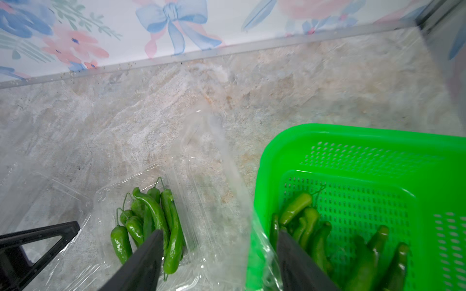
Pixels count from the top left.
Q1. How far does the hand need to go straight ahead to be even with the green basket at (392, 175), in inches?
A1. 5.2in

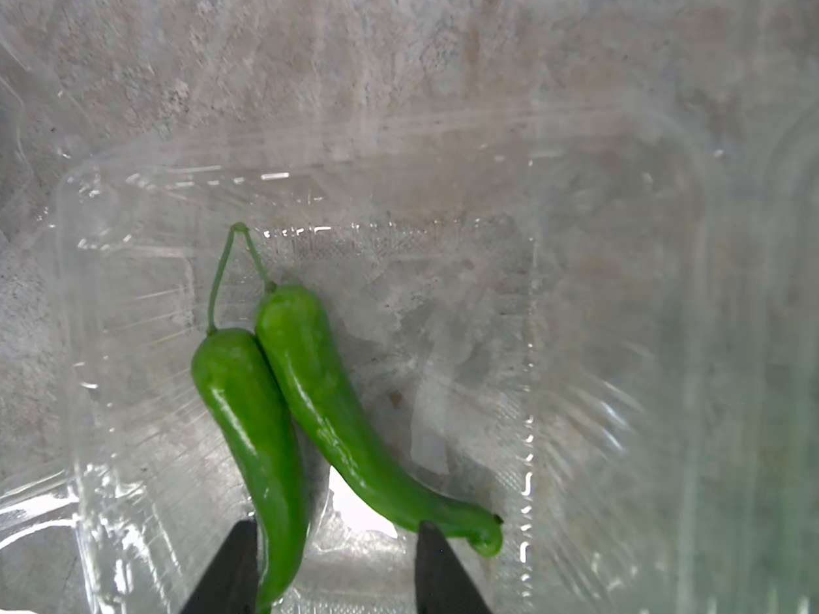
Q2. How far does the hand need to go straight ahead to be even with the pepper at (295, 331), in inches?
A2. 1.9in

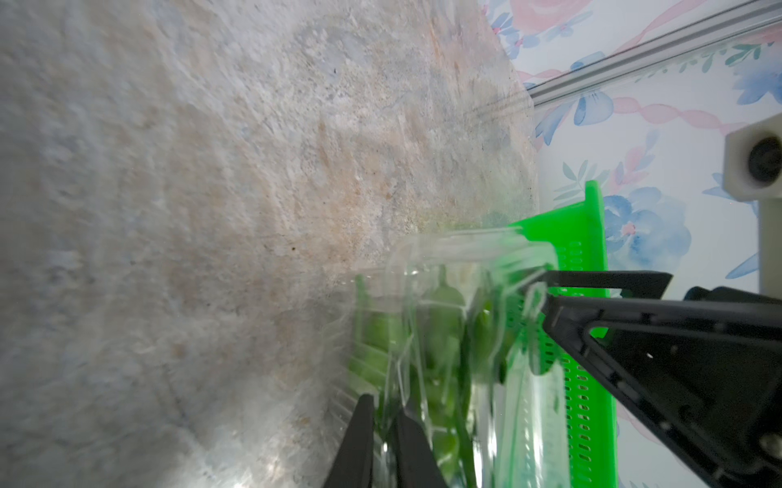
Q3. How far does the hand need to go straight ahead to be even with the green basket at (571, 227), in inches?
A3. 6.8in

